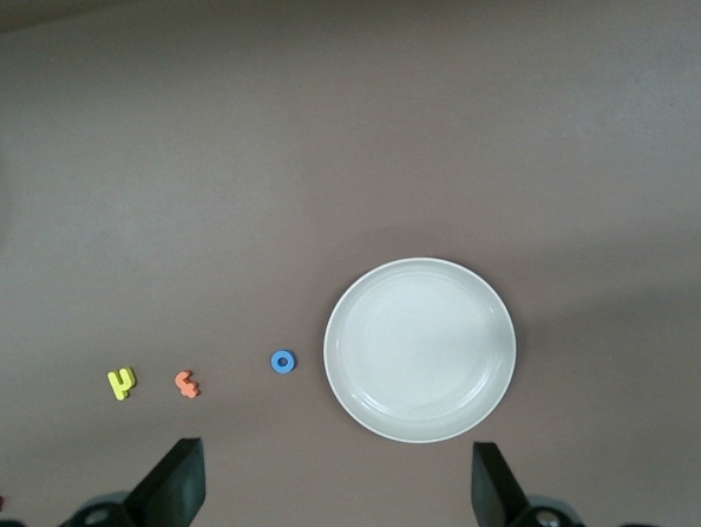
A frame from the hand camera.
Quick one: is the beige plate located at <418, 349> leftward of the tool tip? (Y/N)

N

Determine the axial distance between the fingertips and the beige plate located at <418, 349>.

32.5 centimetres

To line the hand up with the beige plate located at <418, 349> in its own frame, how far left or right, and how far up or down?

right by 6.3 centimetres, then down by 4.7 centimetres

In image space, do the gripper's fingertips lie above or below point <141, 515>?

above

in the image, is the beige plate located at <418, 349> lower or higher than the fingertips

higher

